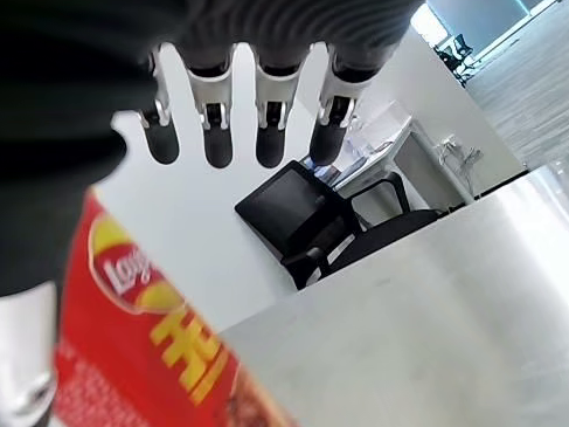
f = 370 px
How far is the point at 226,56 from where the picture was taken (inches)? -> I'd estimate 5.2 in.
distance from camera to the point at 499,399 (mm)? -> Looks like 226 mm.
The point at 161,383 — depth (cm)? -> Around 12.5 cm.
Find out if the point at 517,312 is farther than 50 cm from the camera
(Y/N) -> N.
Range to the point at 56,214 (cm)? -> The depth is 5.1 cm.
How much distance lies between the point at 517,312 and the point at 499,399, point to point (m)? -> It comes to 0.069 m.
